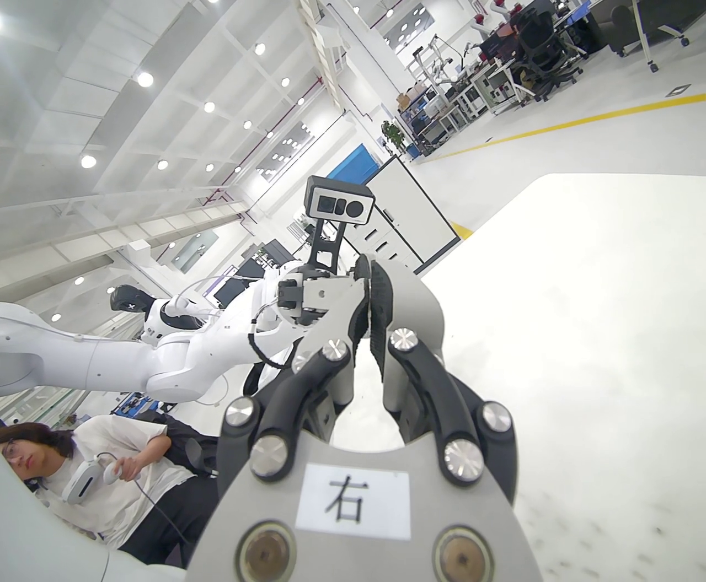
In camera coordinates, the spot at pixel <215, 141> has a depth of 4.9 m.
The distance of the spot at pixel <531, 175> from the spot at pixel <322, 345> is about 2.7 m.
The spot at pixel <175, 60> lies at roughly 3.1 m from the camera.
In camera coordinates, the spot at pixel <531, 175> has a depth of 2.1 m.
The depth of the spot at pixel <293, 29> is 4.2 m.
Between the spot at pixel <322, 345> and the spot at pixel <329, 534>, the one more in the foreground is the spot at pixel <329, 534>.
